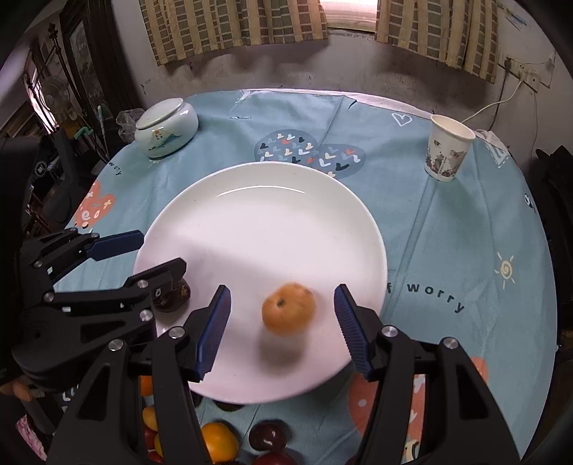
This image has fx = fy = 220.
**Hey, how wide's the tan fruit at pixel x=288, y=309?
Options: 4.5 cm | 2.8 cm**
4.5 cm

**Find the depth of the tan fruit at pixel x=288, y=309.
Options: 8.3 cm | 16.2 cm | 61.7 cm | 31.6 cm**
16.2 cm

